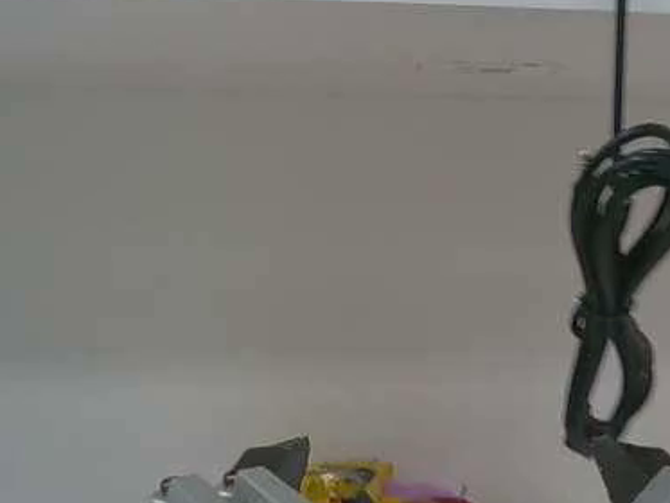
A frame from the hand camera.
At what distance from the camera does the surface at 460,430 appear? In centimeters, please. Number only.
50.4
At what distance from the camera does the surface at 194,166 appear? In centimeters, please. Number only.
48.8
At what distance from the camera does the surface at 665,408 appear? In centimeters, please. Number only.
49.9
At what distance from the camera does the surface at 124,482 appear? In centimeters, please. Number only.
51.2
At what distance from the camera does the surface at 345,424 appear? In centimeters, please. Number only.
50.5
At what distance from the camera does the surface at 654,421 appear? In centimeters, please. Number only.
50.1
